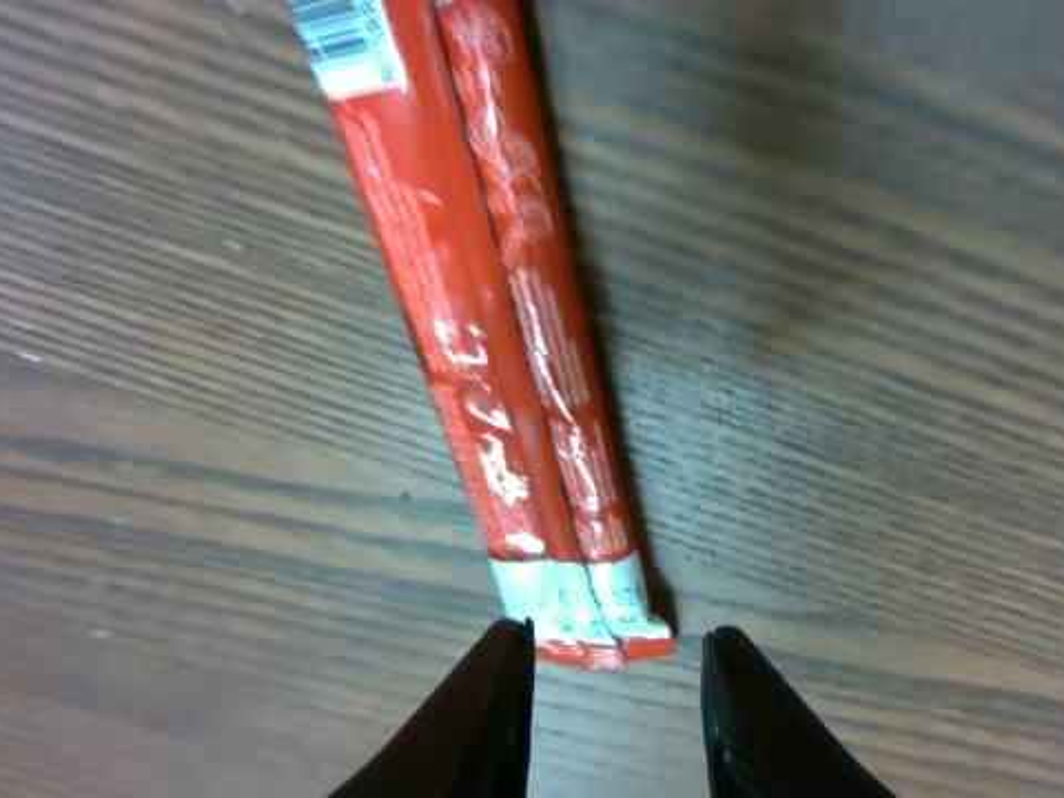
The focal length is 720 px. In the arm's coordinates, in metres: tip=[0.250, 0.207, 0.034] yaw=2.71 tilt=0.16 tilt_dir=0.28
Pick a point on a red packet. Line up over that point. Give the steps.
Red packet: pixel (444, 140)
Going straight down, the gripper lands at: (652, 471)
Offset right in the image ≈ -0.029 m
Offset up in the image ≈ 0.058 m
Image right, in the arm's axes = (cos(yaw), sin(yaw)) = (cos(2.71), sin(2.71)) = (-0.908, 0.418)
Image up, in the arm's axes = (-sin(yaw), cos(yaw)) = (-0.418, -0.908)
Move = offset right × image right + offset up × image up = -0.029 × (-0.908, 0.418) + 0.058 × (-0.418, -0.908) = (0.002, -0.065) m
Target = tip + move = (0.250, 0.207) + (0.002, -0.065) = (0.252, 0.142) m
Distance to move = √(0.002² + (-0.065)²) = 0.065 m
Lined up to begin with (within 0.02 m)? 0.065 ≥ 0.02, so no
